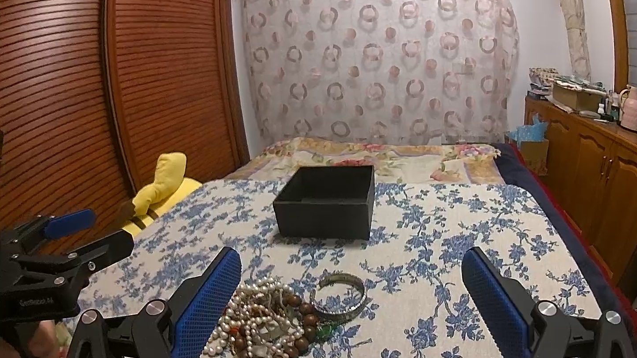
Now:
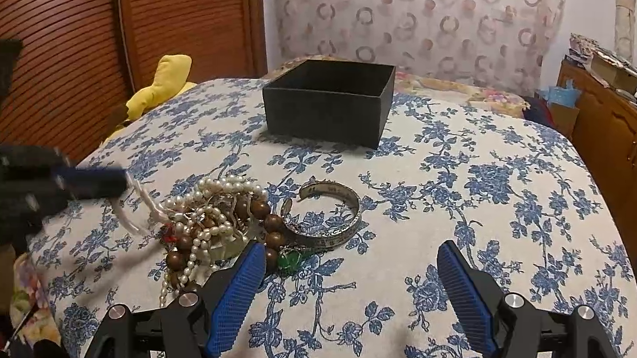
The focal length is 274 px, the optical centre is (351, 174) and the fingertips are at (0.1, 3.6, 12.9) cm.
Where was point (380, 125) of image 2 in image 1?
[368, 221]
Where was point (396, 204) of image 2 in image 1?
[390, 281]
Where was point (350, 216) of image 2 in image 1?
[358, 295]
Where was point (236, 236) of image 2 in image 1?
[279, 321]
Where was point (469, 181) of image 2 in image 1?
[442, 253]
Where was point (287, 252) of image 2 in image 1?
[321, 326]
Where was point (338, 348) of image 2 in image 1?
out of view
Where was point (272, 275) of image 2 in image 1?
[313, 343]
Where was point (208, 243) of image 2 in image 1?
[256, 330]
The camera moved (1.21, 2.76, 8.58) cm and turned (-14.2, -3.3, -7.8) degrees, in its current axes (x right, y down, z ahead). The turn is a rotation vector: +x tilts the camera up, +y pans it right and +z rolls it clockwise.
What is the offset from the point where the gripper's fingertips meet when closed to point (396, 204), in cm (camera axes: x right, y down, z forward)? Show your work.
In image 1: (390, 281)
Lens distortion: too large to triangulate
Estimated depth ≈ 21.6 cm
Right of the camera = (x - centre x) × depth / focal length = (396 - 351) × 21.6 / 274 = 3.5 cm
Down from the camera = (y - centre y) × depth / focal length = (204 - 174) × 21.6 / 274 = 2.4 cm
From the fingertips = (right, down, depth) - fingertips = (3.5, 2.4, 21.6) - (0.1, 3.6, 12.9) = (3.4, -1.2, 8.7) cm
Between the fingers? no
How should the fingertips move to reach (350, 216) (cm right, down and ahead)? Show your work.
In image 1: (358, 295)
Lens distortion: small
Corrected for the turn = (358, 295) rotated by (14.2, 3.3, 7.8) degrees = (362, 222)
Shift in x = 362 - 350 = 12 px
Pixels from centre = 362 - 351 = 11 px
Depth = (focal length × move right - pixels from centre × move ahead) / shift = (274 × 1.21 - 11 × 8.58) / 12 = (331.54 - 94.38) / 12 = 237.16 / 12 = 19.8 cm
Right of the camera = (x - centre x) × depth / focal length = (350 - 351) × 19.8 / 274 = -0.1 cm
Down from the camera = (y - centre y) × depth / focal length = (216 - 174) × 19.8 / 274 = 3.0 cm
From the fingertips = (right, down, depth) - fingertips = (-0.1, 3.0, 19.8) - (0.1, 3.6, 12.9) = (-0.2, -0.6, 6.9) cm
Between the fingers? no
